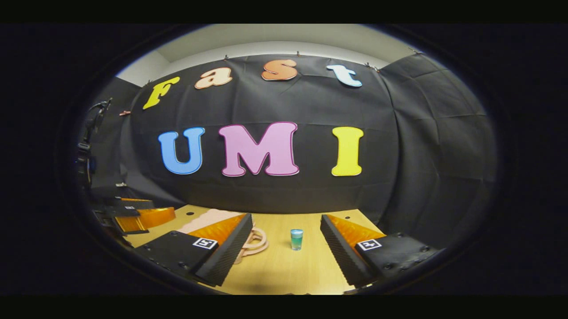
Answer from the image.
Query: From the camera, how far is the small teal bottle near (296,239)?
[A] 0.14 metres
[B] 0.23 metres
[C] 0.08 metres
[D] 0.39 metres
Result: [D] 0.39 metres
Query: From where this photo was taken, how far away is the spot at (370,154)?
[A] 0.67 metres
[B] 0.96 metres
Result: [A] 0.67 metres
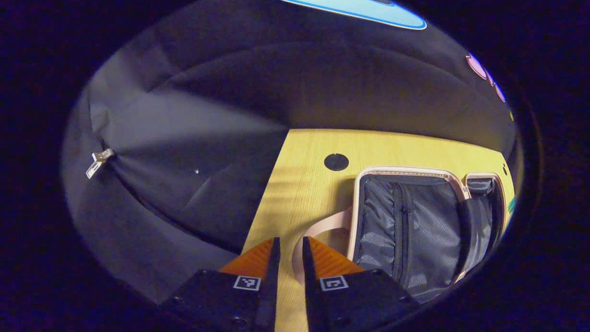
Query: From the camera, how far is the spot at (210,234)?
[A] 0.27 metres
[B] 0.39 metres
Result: [B] 0.39 metres
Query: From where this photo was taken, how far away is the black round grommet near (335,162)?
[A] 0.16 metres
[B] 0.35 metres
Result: [B] 0.35 metres
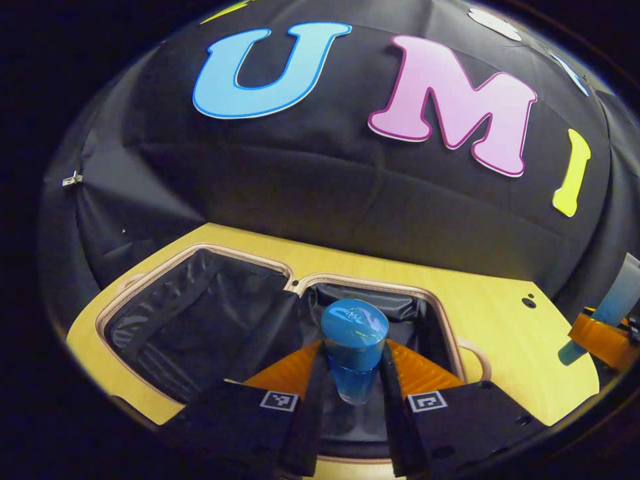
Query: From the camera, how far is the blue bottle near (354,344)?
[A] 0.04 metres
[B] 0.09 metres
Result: [B] 0.09 metres
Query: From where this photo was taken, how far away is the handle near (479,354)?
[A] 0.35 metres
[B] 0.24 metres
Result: [B] 0.24 metres
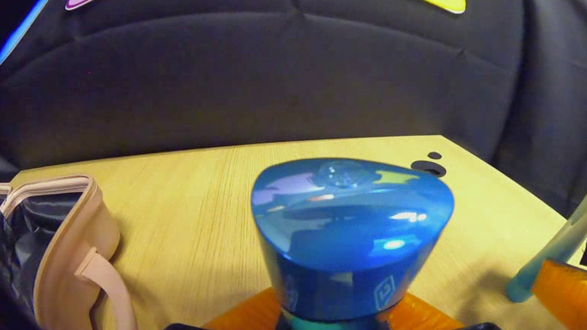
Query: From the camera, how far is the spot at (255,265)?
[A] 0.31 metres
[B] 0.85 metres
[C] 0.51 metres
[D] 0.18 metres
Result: [D] 0.18 metres
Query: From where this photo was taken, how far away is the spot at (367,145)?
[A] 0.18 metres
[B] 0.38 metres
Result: [B] 0.38 metres
